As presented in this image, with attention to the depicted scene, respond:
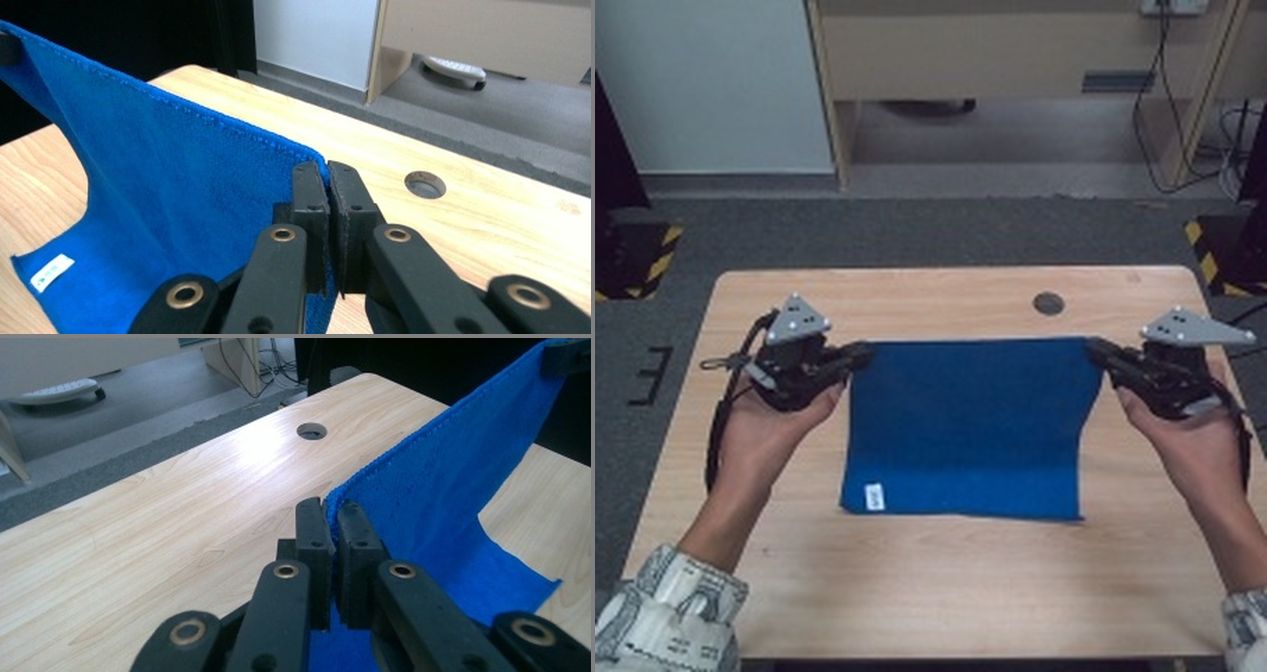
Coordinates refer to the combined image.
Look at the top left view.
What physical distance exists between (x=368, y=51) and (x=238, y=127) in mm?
1524

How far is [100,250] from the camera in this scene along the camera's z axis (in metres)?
0.313

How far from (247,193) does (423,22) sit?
1459mm

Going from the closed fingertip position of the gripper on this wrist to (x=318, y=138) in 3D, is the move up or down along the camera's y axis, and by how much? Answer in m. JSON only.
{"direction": "up", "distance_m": 0.049}

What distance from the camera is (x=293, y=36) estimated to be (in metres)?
1.690

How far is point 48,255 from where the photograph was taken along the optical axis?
0.311 metres

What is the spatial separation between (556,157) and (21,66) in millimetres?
1695

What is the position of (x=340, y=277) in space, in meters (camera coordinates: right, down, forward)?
(0.012, 0.028, 0.076)

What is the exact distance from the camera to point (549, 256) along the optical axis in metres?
0.301

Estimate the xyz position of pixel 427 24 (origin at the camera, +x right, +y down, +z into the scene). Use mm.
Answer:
(572, -617, 1302)

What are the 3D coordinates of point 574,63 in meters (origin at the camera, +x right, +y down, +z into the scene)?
(0.994, -0.367, 1.069)

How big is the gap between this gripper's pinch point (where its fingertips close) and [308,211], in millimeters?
38

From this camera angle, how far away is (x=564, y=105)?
62.38 inches

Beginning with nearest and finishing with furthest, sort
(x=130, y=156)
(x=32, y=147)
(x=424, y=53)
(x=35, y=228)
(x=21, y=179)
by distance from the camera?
(x=130, y=156)
(x=35, y=228)
(x=21, y=179)
(x=32, y=147)
(x=424, y=53)

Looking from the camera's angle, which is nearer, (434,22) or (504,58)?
(504,58)

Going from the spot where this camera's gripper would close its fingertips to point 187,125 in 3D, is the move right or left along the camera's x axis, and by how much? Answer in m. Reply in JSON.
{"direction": "left", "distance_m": 0.058}

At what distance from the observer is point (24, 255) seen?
0.312 meters

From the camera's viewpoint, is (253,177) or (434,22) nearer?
(253,177)

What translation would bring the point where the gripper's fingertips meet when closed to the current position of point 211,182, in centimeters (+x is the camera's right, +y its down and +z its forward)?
(-5.0, 0.1, 3.6)

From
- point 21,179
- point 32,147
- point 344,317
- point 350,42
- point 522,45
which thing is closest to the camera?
point 344,317

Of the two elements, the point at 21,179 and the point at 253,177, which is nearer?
the point at 253,177

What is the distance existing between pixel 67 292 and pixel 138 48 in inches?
54.57

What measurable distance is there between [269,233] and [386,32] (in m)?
1.561

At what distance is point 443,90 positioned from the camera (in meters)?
1.723

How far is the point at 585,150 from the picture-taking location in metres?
1.321

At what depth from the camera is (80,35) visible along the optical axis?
1.186 metres

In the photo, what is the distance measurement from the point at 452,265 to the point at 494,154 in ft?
4.064
